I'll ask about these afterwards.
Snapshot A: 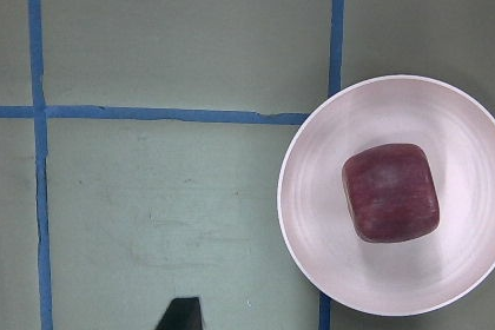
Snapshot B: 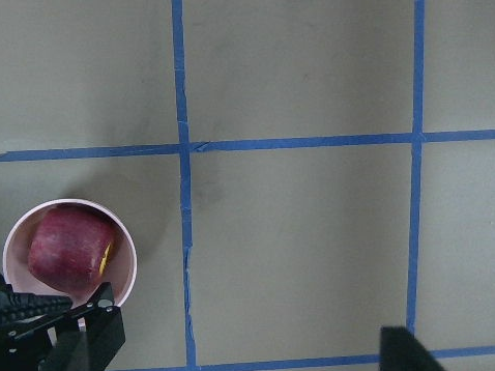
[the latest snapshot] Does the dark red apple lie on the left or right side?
left
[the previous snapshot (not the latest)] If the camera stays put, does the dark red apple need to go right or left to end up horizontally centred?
left
